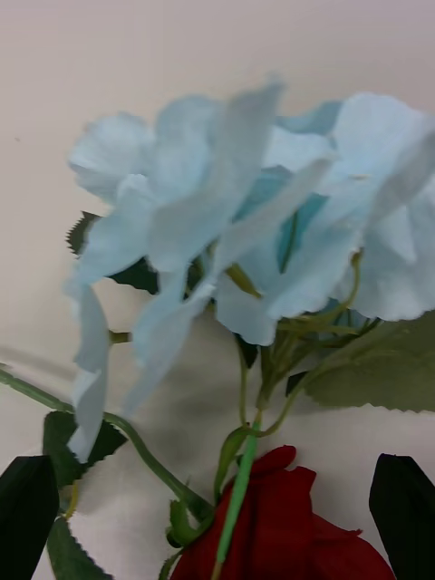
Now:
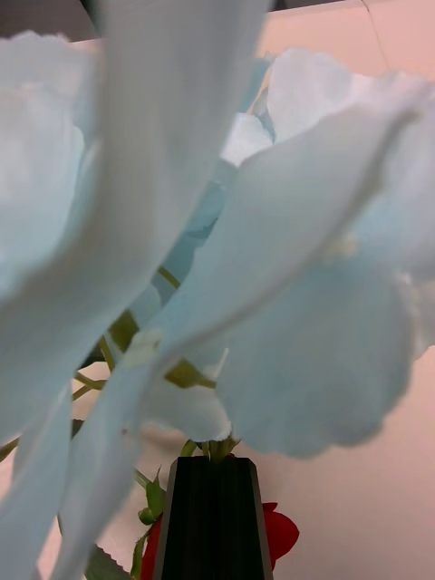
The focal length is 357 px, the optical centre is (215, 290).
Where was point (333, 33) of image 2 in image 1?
out of view
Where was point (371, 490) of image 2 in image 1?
out of view
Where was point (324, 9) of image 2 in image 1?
out of view
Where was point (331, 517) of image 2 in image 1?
out of view
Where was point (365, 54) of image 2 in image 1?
out of view
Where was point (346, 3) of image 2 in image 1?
out of view
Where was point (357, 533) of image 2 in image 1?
out of view
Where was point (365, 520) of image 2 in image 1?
out of view
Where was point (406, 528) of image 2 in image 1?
out of view
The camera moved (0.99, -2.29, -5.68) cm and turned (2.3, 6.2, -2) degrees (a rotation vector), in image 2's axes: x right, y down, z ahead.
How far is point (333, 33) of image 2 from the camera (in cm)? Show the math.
In image 1: out of view, so can't triangulate
Estimated depth: about 29.7 cm
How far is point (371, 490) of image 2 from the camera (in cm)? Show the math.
In image 1: out of view, so can't triangulate
Estimated depth: about 24.0 cm
